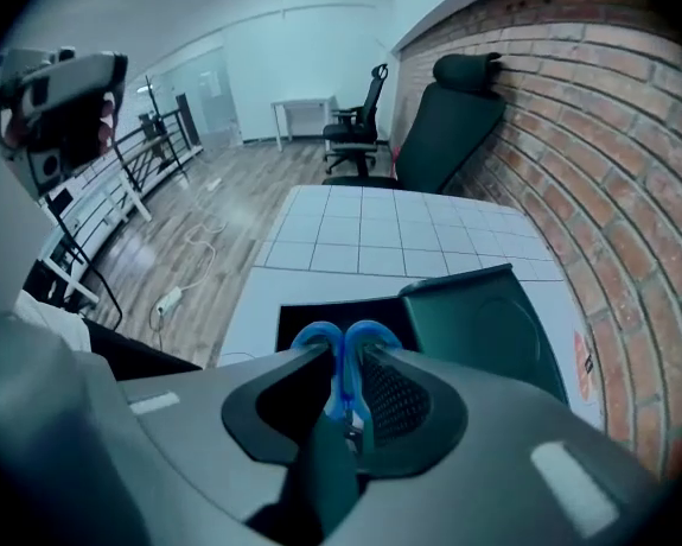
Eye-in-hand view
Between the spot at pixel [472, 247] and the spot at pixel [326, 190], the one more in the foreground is the spot at pixel [472, 247].
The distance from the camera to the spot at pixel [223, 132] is 229.1 centimeters.
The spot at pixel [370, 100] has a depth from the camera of 128.1 centimeters.
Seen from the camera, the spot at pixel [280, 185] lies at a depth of 165.9 centimeters.
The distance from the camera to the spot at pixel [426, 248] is 26.7 centimeters.
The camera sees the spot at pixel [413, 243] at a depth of 27.3 centimeters.
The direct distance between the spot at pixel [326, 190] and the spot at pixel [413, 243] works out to 21.5 centimeters.
